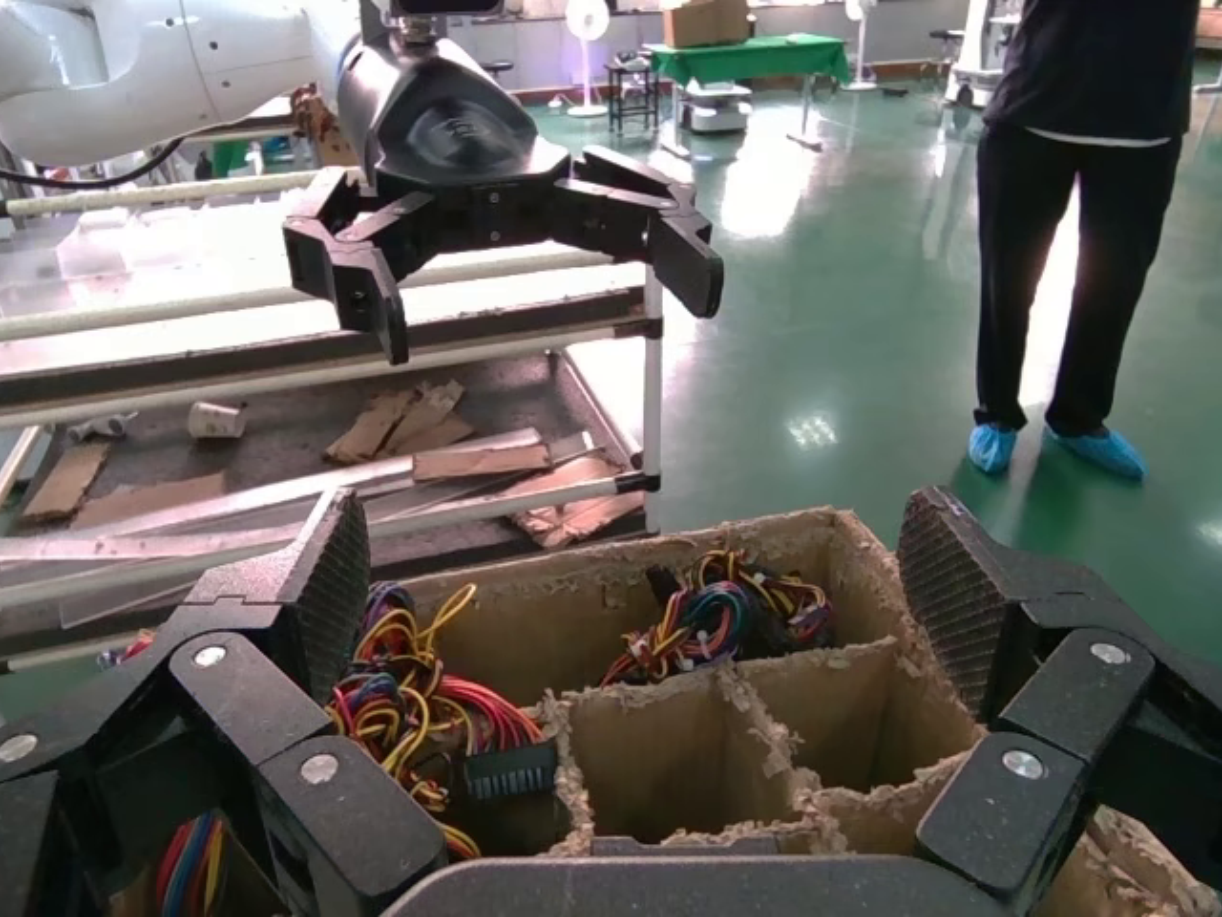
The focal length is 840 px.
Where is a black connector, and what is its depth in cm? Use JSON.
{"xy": [516, 772], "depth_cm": 37.7}
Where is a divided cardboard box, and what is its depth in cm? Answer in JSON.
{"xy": [728, 778], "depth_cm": 43.4}
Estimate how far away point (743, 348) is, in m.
2.854
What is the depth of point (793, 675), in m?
0.418
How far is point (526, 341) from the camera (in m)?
1.159
